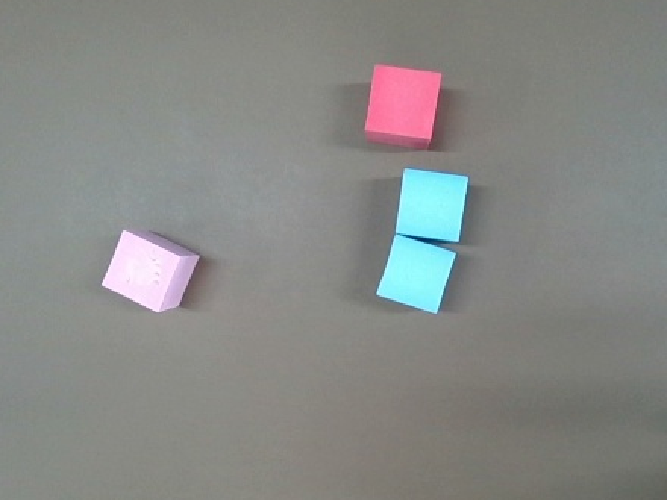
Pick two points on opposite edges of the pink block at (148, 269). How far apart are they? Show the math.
Actual span ~ 7.5 cm
Endpoints: (114, 255), (187, 286)
Span in pixels = sqrt((187 - 114)**2 + (286 - 255)**2) = 79 px
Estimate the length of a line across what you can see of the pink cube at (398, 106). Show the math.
Actual span ~ 6.1 cm
Endpoints: (368, 102), (434, 111)
Span in pixels = sqrt((434 - 368)**2 + (111 - 102)**2) = 67 px
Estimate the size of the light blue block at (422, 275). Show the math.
Actual span ~ 5.8 cm
Endpoints: (387, 264), (446, 283)
Span in pixels = sqrt((446 - 387)**2 + (283 - 264)**2) = 62 px
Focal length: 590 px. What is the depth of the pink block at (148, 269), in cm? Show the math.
Depth = focal length * actual span / span in pixels = 590 * 7.5 / 79 = 56.0 cm
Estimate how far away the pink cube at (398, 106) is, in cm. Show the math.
Depth = focal length * actual span / span in pixels = 590 * 6.1 / 67 = 53.7 cm
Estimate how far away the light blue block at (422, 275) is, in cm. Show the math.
Depth = focal length * actual span / span in pixels = 590 * 5.8 / 62 = 55.2 cm
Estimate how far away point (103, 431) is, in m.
0.655
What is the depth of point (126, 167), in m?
0.616
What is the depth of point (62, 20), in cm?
60.1
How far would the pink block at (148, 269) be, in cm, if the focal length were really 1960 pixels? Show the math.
Depth = focal length * actual span / span in pixels = 1960 * 7.5 / 79 = 186.1 cm
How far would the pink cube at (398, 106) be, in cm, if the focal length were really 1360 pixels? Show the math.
Depth = focal length * actual span / span in pixels = 1360 * 6.1 / 67 = 123.8 cm
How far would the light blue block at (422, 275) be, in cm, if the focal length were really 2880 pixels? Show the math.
Depth = focal length * actual span / span in pixels = 2880 * 5.8 / 62 = 269.4 cm
